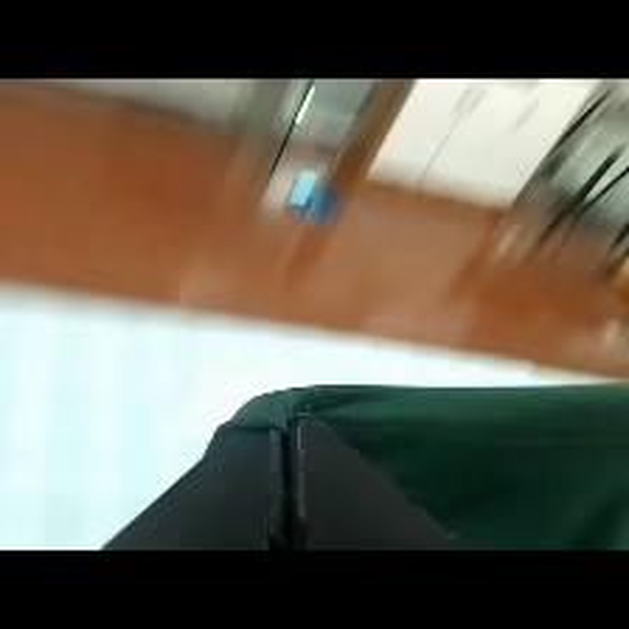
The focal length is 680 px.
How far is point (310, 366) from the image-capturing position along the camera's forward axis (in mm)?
914

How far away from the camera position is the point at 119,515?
66.0 centimetres

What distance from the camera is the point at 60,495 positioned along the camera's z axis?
2.110 feet

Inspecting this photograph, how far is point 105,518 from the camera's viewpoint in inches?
25.43

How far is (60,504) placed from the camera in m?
0.638

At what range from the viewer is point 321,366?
3.030 ft

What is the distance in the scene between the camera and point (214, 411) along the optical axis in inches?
31.34
